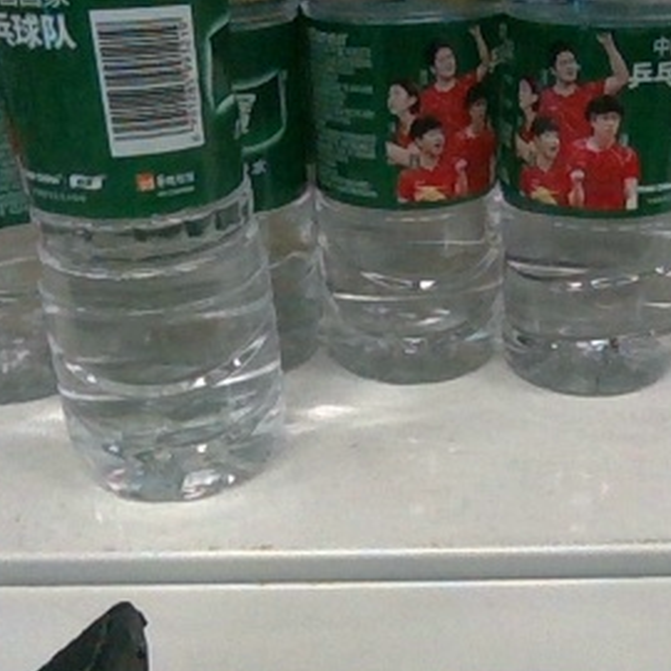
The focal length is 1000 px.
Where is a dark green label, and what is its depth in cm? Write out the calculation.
Position in the image: (105, 55)
Endpoints: (7, 96), (227, 80)
Apparent size = √((227 − 7)² + (96 − 80)²) = 221 px
True size ≈ 4.8 cm
Distance = focal length × true size / apparent size = 1000 × 4.8 / 221 = 21.7 cm
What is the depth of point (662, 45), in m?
0.271
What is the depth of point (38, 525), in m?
0.267
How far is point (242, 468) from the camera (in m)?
0.281
